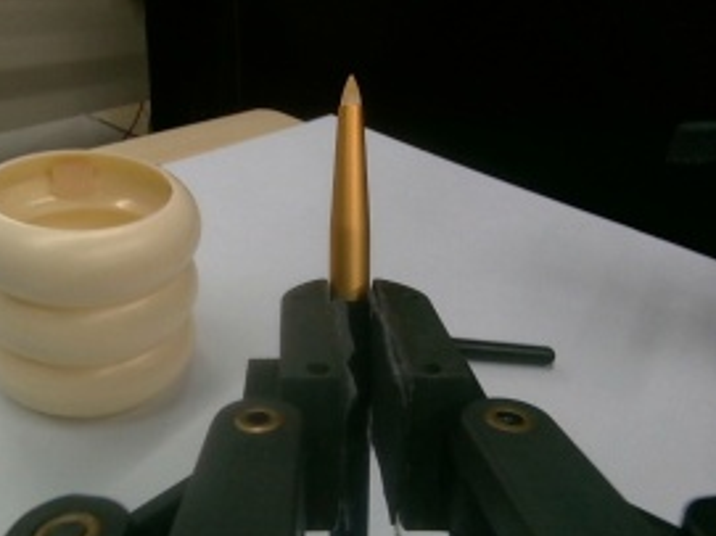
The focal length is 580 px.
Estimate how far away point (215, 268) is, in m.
0.388
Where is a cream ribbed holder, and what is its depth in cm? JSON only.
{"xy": [59, 312], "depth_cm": 23.0}
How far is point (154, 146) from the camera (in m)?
0.591
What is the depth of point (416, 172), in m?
0.572
